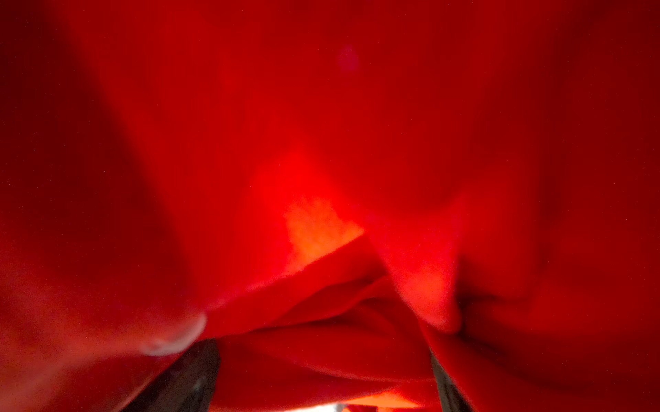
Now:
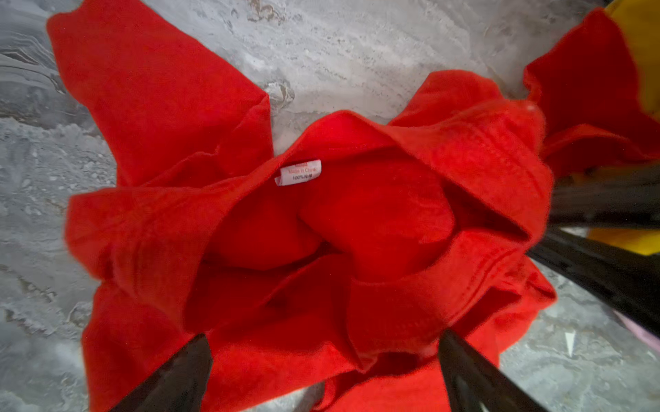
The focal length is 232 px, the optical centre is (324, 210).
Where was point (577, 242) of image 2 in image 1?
moved
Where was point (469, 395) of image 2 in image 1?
on the gripper
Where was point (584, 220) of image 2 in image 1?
moved
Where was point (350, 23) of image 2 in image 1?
out of view
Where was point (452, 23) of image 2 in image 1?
out of view
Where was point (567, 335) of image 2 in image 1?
out of view
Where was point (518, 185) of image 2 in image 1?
moved
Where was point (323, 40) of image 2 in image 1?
out of view
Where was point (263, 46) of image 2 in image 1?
out of view
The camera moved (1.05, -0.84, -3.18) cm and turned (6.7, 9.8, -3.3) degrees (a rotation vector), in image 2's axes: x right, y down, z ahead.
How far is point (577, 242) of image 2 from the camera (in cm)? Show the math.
Match in image 1: it moved, so can't triangulate
Estimated depth ≈ 10.4 cm
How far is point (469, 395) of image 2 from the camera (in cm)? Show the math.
Match in image 1: it moves with the camera, so can't triangulate
Estimated depth ≈ 7.7 cm
